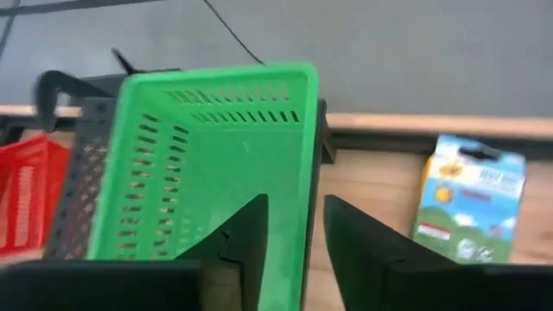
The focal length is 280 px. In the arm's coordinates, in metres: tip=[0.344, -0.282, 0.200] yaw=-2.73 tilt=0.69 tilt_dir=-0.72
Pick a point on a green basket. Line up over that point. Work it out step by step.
Green basket: pixel (213, 138)
Spot straight below the gripper: (306, 206)
Offset right in the image ≈ -0.076 m
Offset up in the image ≈ 0.052 m
Image right, in the arm's axes = (cos(yaw), sin(yaw)) = (cos(-2.73), sin(-2.73)) = (-0.916, -0.400)
Image up, in the arm's axes = (-sin(yaw), cos(yaw)) = (0.400, -0.916)
Move = offset right × image right + offset up × image up = -0.076 × (-0.916, -0.400) + 0.052 × (0.400, -0.916) = (0.090, -0.017) m
Goal = tip + move = (0.344, -0.282) + (0.090, -0.017) = (0.434, -0.299) m
Length of the move = √(0.090² + (-0.017)²) = 0.092 m
Already lined up (within 0.02 m)? 0.092 ≥ 0.02, so no
